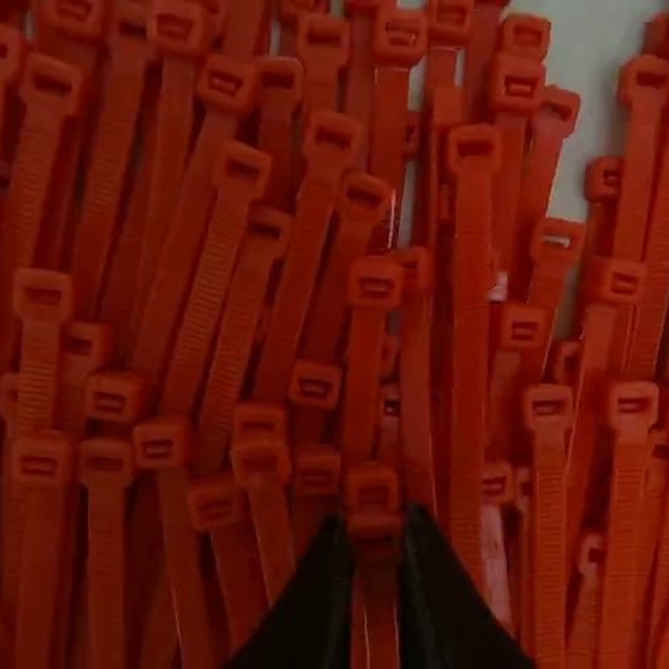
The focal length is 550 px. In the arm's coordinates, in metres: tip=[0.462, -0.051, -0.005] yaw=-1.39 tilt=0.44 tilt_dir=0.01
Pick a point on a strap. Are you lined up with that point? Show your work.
Strap: pixel (332, 140)
Going straight down, the gripper lands at: (375, 530)
Offset right in the image ~ -0.007 m
Offset up in the image ~ 0.070 m
Image right, in the arm's axes = (cos(yaw), sin(yaw)) = (cos(-1.39), sin(-1.39)) = (0.180, -0.984)
Image up, in the arm's axes = (-sin(yaw), cos(yaw)) = (0.984, 0.180)
Move = offset right * image right + offset up * image up = -0.007 * (0.180, -0.984) + 0.070 * (0.984, 0.180) = (0.068, 0.019) m
Target = tip + move = (0.462, -0.051) + (0.068, 0.019) = (0.530, -0.032) m
Distance to move = sqrt(0.068**2 + 0.019**2) = 0.071 m
Lined up (within 0.02 m)? 0.071 >= 0.02, so no
